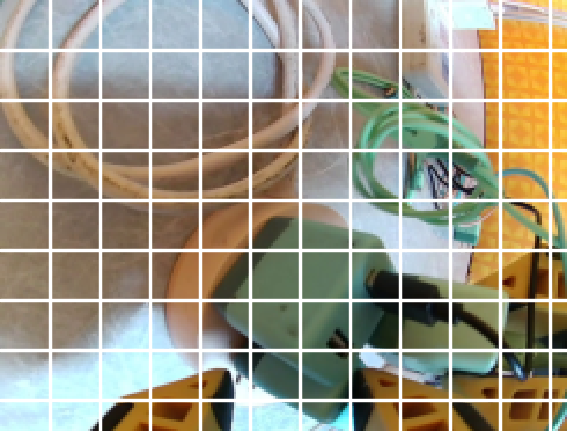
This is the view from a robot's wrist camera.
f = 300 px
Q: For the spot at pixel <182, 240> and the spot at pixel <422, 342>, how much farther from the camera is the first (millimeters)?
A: 41 mm
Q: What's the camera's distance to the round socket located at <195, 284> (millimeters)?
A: 100 mm
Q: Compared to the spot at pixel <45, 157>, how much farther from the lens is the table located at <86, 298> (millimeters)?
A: 22 mm
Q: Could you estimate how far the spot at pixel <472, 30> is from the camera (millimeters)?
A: 448 mm
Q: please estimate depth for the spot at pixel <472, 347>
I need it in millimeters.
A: 64 mm
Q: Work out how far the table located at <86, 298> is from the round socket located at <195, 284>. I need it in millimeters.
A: 45 mm
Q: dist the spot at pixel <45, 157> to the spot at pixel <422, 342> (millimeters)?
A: 128 mm
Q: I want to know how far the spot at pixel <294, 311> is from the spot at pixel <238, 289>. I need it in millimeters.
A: 22 mm
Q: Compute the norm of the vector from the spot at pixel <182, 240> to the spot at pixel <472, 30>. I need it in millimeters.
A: 731 mm
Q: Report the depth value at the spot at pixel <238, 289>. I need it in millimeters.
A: 85 mm
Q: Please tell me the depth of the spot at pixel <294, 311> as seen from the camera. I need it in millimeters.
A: 70 mm
